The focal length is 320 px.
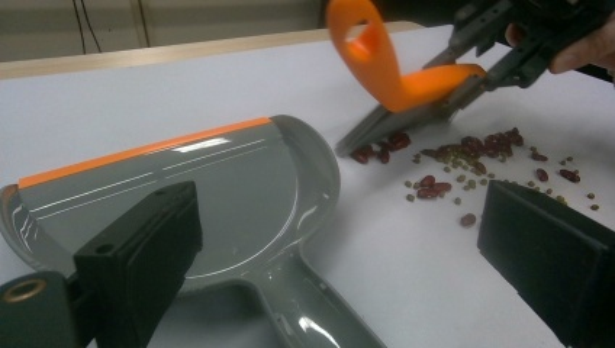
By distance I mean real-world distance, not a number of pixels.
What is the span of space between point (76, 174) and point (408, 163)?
0.24m

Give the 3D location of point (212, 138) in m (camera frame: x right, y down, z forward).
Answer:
(-0.073, -0.028, 0.243)

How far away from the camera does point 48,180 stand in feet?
0.63

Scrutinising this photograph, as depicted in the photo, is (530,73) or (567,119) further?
(567,119)

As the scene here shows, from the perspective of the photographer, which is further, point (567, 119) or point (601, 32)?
point (567, 119)

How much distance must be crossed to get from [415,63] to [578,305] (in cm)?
43.5

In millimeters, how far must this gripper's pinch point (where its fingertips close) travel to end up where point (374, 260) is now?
90

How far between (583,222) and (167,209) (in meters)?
0.09

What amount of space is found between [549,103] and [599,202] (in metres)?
0.19

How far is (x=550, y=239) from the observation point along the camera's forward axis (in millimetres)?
69

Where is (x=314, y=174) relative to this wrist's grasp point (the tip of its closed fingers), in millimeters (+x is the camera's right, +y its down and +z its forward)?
(-5, -7, 103)

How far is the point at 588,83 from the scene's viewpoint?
47.3 centimetres

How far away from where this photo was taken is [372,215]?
213 millimetres

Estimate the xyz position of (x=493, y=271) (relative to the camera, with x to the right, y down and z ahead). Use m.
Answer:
(0.113, 0.059, 0.190)

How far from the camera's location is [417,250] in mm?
196

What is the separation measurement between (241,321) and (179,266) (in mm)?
85

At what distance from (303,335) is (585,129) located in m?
0.41

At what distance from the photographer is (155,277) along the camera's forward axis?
0.226 feet

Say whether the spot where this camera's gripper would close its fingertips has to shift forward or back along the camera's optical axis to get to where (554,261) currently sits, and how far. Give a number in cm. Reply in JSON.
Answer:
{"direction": "back", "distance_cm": 4.6}

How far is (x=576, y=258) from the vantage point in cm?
6.3

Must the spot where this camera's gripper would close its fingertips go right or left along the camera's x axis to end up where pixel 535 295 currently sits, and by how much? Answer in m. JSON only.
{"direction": "right", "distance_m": 0.044}

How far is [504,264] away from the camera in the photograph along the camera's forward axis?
0.08 metres

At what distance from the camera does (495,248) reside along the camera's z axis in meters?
0.09

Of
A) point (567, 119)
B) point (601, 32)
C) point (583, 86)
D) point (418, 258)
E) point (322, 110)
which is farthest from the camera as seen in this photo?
point (583, 86)

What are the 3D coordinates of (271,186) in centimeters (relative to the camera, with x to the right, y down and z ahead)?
(-2.5, 0.8, 21.6)

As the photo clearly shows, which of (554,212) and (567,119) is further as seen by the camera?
(567,119)

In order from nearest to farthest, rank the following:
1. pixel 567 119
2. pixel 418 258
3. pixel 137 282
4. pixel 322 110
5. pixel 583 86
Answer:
1. pixel 137 282
2. pixel 418 258
3. pixel 322 110
4. pixel 567 119
5. pixel 583 86
